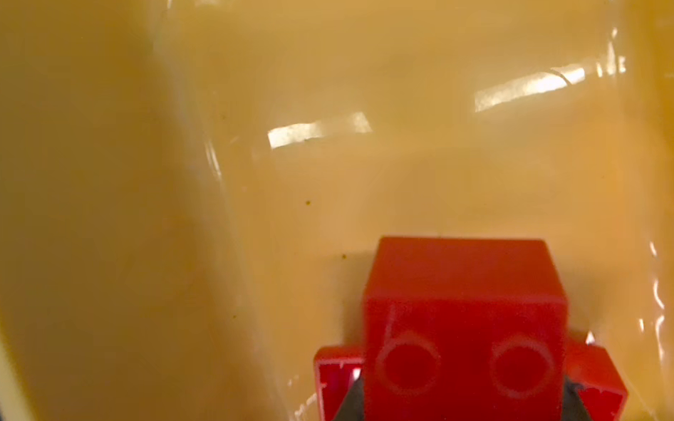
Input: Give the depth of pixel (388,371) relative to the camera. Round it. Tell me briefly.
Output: The distance between the lens and pixel (388,371) is 8 cm.
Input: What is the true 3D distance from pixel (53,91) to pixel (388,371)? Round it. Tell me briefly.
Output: From pixel (53,91) to pixel (388,371) it is 10 cm.
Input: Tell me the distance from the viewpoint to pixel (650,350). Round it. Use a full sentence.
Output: As far as I can tell, pixel (650,350) is 15 cm from the camera.
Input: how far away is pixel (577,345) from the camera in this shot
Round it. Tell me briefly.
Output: Pixel (577,345) has a depth from the camera of 15 cm.
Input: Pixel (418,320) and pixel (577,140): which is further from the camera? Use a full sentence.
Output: Given pixel (418,320) and pixel (577,140), the farther one from the lens is pixel (577,140).
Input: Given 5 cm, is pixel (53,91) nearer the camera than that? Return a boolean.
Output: False
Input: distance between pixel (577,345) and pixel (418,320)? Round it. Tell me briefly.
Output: As the crow flies, pixel (577,345) to pixel (418,320) is 10 cm.
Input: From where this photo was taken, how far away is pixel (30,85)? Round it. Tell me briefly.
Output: The distance from the camera to pixel (30,85) is 12 cm.
